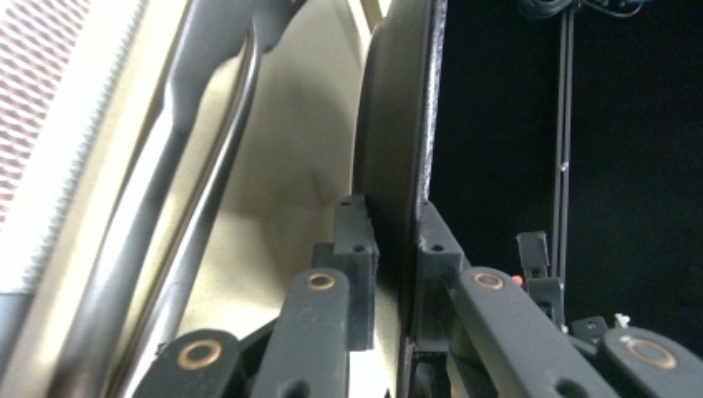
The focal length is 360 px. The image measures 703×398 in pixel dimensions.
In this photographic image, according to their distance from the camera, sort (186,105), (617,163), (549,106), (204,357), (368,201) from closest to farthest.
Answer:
1. (204,357)
2. (186,105)
3. (368,201)
4. (617,163)
5. (549,106)

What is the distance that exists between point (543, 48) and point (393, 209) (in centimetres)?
131.5

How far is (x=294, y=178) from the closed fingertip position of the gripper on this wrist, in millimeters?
62

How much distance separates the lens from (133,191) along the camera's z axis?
0.084 m

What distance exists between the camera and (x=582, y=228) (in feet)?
3.169

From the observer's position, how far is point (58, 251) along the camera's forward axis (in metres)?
0.068

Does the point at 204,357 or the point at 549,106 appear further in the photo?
the point at 549,106

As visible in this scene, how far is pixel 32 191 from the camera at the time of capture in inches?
2.49

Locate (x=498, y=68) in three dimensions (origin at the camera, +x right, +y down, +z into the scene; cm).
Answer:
(47.9, -42.7, 117.0)

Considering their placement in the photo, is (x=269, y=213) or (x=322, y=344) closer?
(x=322, y=344)

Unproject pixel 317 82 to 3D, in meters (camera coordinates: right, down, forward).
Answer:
(-0.016, -0.057, 0.174)

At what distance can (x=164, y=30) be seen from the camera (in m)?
0.086

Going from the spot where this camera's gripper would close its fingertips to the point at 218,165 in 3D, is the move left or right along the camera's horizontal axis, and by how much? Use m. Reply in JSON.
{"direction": "left", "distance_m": 0.051}

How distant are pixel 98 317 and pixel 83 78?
0.051 m

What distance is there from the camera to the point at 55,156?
6.6 centimetres

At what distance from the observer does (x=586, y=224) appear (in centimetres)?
96.4

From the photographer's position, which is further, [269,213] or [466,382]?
[269,213]

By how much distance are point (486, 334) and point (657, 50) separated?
4.535ft

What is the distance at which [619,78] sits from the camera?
104.6cm

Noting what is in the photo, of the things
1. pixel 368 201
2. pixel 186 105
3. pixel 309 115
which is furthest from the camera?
pixel 309 115

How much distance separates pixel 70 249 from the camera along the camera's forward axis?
0.070m

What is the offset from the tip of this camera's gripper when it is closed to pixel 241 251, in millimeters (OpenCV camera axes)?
(-49, 11, 16)

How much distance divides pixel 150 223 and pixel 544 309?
0.943 ft

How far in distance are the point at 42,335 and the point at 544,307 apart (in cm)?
30.5

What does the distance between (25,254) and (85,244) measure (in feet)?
0.033

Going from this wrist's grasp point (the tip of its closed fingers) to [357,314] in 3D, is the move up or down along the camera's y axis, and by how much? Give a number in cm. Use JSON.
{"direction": "down", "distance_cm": 1.8}

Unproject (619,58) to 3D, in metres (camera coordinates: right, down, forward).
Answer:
(0.796, -0.418, 1.062)
